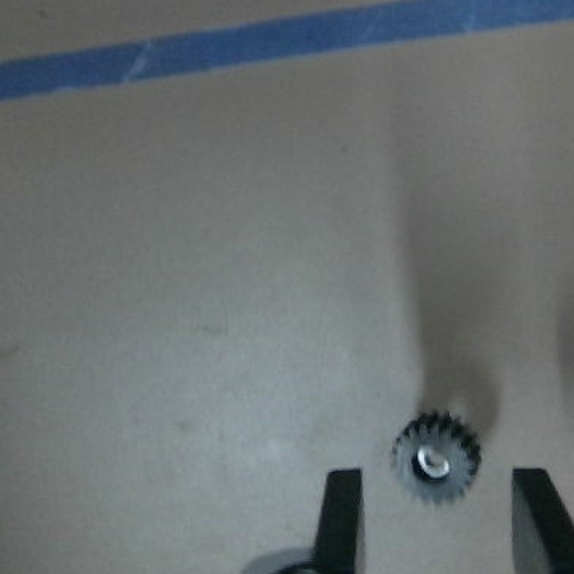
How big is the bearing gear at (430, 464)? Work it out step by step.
True size ≈ 2.2 cm
Edge pixels: (410, 492), (462, 423)
Size in the image = √((462 − 410)² + (492 − 423)²) = 86 px
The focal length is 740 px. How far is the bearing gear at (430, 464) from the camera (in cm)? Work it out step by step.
Distance from the camera = focal length × true size / size in the image = 740 × 2.2 / 86 = 18.9 cm
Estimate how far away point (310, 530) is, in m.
0.209
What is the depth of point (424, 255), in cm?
19.5
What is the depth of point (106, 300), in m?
0.206
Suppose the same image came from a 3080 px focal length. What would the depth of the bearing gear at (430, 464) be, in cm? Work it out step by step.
Distance from the camera = focal length × true size / size in the image = 3080 × 2.2 / 86 = 78.8 cm
